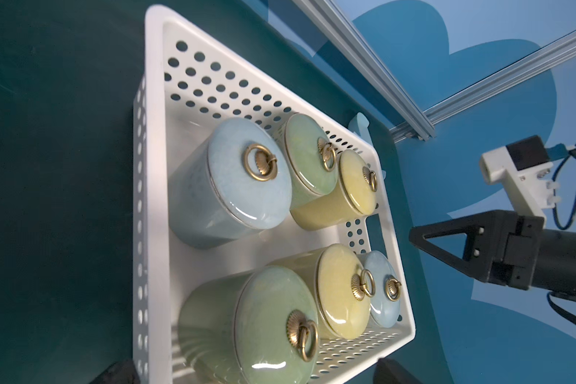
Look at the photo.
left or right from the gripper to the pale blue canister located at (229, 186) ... Left
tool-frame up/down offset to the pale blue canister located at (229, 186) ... 3.9 cm up
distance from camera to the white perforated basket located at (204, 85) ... 21.3 cm
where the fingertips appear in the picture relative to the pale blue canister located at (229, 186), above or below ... Below
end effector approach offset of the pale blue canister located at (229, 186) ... 8.1 cm
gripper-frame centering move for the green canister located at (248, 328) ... 0.5 cm to the left; 2.3 cm down
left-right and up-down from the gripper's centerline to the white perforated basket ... 4.6 cm to the left; 9.1 cm up
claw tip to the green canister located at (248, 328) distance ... 4.2 cm
